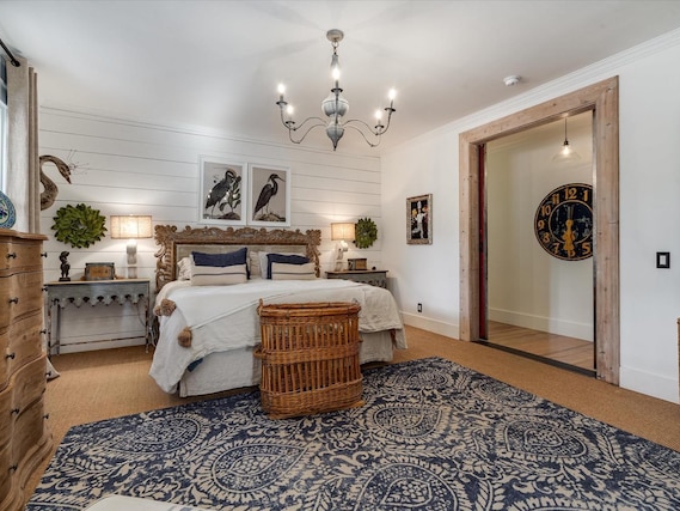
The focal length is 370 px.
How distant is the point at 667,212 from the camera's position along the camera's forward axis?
2703 mm

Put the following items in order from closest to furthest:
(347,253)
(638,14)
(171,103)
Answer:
(638,14) < (171,103) < (347,253)

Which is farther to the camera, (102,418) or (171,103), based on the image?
(171,103)

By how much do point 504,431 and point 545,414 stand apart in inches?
16.9

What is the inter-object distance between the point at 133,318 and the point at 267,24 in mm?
3538

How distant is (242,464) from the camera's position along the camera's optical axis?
191cm

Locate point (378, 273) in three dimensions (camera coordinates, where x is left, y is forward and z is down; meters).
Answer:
(-0.57, 5.45, 0.26)

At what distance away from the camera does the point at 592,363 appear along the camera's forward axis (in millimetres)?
3539

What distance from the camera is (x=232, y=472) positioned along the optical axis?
1.85 meters

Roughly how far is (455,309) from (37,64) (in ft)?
15.8

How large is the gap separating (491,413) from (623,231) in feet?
6.14

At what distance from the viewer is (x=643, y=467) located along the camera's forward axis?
1.82 metres

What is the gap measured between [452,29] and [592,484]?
113 inches

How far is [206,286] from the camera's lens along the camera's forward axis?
145 inches

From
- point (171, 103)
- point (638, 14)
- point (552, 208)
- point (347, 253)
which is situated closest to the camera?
point (638, 14)

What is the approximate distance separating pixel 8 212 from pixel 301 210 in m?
3.80

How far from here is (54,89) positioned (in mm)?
3667

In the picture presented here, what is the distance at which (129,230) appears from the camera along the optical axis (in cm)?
413

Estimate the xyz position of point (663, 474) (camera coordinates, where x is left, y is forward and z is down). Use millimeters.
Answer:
(-1582, 1767, 1067)

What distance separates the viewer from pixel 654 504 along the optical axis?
156 centimetres

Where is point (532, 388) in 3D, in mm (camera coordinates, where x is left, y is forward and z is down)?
(-1533, 2903, 1055)

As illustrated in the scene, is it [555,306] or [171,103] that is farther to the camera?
[555,306]

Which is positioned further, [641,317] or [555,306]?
[555,306]
